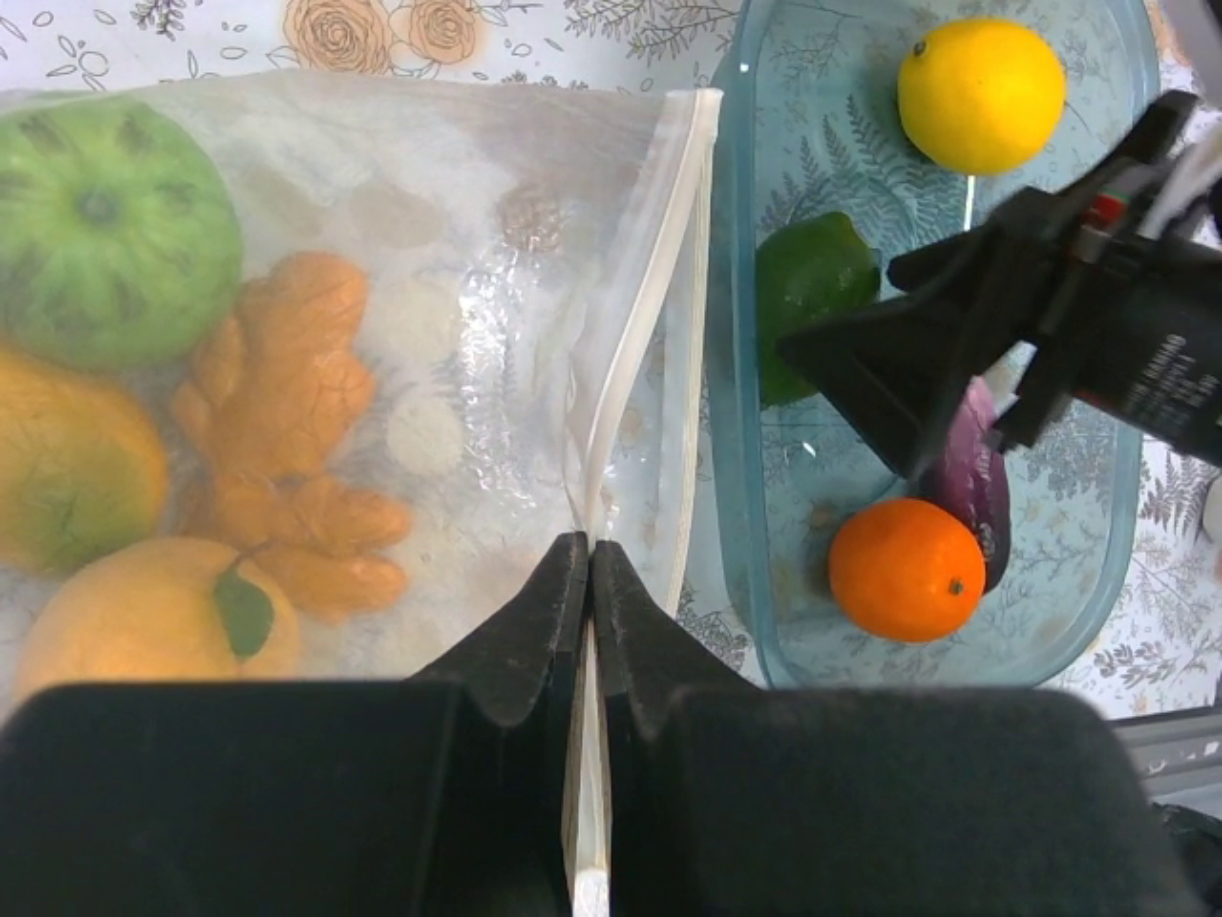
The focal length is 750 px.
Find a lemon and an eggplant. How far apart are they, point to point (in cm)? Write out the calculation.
Lemon: pixel (982, 81), depth: about 34.3 cm
Eggplant: pixel (965, 482), depth: about 41.3 cm
Offset across the image: about 18.9 cm
Depth offset = 41.3 - 34.3 = 7.0 cm
Total distance = sqrt(offset across the image^2 + depth offset^2) = sqrt(18.9^2 + 7.0^2) = 20.2 cm
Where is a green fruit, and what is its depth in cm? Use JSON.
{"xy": [121, 239], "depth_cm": 21.1}
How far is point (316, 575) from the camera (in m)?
0.27
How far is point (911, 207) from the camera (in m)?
0.41
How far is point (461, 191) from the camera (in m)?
0.31
